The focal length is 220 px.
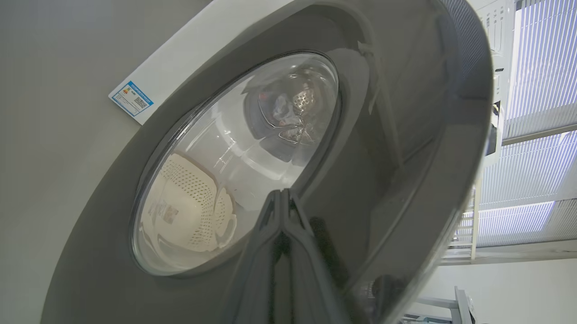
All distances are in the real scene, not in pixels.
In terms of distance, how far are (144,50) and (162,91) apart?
28.0 centimetres

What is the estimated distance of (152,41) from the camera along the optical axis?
0.647 metres

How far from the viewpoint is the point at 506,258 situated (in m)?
1.683

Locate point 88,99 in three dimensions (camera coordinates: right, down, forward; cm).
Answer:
(-45.8, -13.3, 48.8)

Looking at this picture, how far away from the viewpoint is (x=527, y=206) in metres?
1.419

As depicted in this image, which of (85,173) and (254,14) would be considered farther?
(85,173)

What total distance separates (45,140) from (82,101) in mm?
117

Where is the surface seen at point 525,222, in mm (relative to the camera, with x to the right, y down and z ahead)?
(1733, 478, 1512)

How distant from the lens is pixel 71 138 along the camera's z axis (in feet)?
1.467

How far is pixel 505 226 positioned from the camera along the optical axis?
159.2 cm

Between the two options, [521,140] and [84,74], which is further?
[521,140]

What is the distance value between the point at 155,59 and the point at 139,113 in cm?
18.3

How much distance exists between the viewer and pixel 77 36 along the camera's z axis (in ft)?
1.596

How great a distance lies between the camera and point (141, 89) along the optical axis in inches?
18.46

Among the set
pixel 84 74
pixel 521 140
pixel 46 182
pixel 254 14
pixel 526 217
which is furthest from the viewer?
pixel 526 217

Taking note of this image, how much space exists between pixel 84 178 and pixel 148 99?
0.712ft

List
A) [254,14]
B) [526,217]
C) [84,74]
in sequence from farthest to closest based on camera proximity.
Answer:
[526,217] > [84,74] > [254,14]

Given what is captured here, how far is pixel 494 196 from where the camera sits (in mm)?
1429

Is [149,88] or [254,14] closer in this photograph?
[254,14]

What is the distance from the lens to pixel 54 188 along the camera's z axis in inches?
16.02

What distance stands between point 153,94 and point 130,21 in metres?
0.320

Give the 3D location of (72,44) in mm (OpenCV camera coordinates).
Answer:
(-494, -260, 477)
